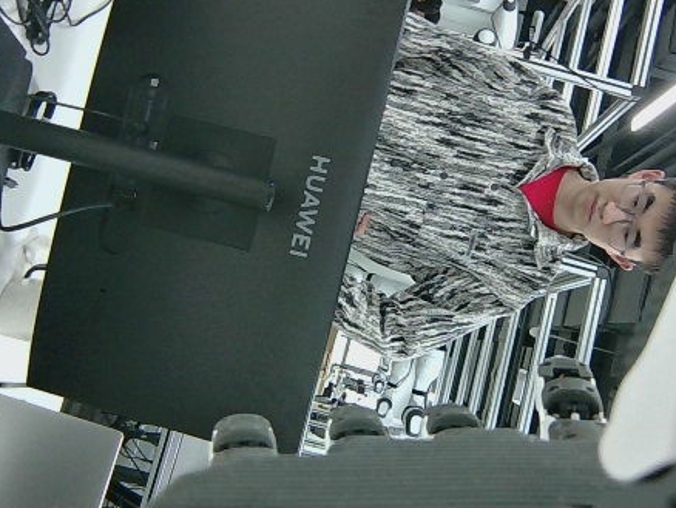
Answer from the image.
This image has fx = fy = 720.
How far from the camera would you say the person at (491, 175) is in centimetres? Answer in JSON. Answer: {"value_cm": 131.9}
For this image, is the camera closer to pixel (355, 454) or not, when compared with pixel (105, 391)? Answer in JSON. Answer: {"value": true}
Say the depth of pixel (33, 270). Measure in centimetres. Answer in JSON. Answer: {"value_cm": 94.9}
